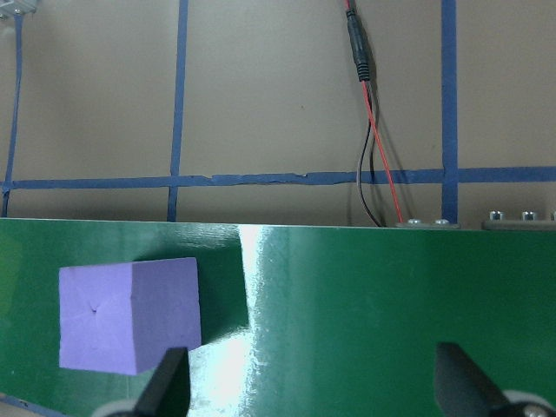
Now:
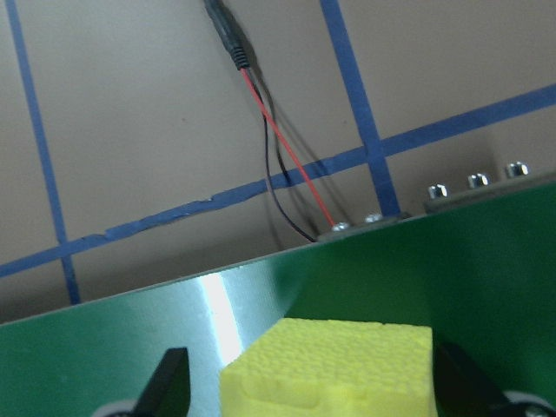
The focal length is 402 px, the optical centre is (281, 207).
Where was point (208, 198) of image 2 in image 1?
[304, 174]
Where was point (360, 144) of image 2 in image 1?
[441, 167]
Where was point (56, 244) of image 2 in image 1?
[168, 175]
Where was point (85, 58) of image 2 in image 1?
[235, 36]
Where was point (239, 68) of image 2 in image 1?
[360, 79]
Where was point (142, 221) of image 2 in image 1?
[244, 176]
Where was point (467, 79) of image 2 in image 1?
[543, 141]
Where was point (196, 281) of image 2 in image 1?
[294, 230]
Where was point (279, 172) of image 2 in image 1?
[367, 170]
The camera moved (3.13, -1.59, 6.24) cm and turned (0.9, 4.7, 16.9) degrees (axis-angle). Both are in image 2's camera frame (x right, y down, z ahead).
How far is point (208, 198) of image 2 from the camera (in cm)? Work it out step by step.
Same point in image 1: (304, 174)
Lens distortion: small
With the camera's turn undone = (304, 174) rotated by (-0.9, -4.7, -16.9) degrees = (262, 180)
Shift in x = 262 − 208 = 54 px
Pixels from centre = 262 − 281 = -19 px
Depth = (focal length × move right − pixels from centre × move ahead) / shift = (402 × 3.13 − (-19) × 6.24) / 54 = (1258.26 − (-118.56)) / 54 = 1376.82 / 54 = 25.5 cm
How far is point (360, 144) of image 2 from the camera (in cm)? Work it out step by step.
Same point in image 1: (441, 167)
Lens distortion: small
With the camera's turn undone = (441, 167) rotated by (-0.9, -4.7, -16.9) degrees = (387, 136)
Shift in x = 387 − 360 = 27 px
Pixels from centre = 387 − 281 = 106 px
Depth = (focal length × move right − pixels from centre × move ahead) / shift = (402 × 3.13 − 106 × 6.24) / 27 = (1258.26 − 661.44) / 27 = 596.82 / 27 = 22.1 cm
